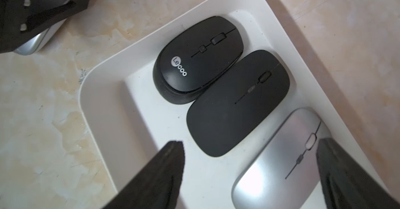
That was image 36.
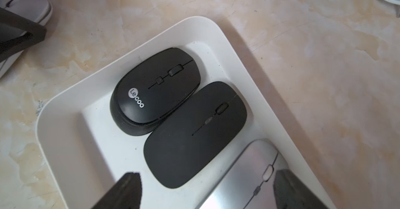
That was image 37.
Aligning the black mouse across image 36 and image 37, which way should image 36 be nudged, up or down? Down.
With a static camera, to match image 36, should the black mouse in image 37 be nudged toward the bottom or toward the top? Toward the top.
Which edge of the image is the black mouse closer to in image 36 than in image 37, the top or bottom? Top.
